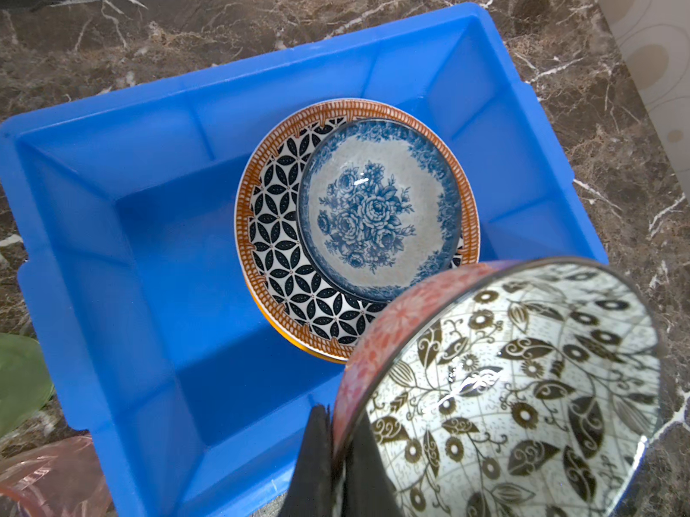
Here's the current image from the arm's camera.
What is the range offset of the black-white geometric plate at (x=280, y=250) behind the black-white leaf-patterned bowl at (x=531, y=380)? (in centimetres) 11.1 centimeters
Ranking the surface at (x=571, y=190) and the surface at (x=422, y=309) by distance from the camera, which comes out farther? The surface at (x=571, y=190)
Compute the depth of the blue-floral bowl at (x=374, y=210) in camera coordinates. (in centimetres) 24.2 centimeters
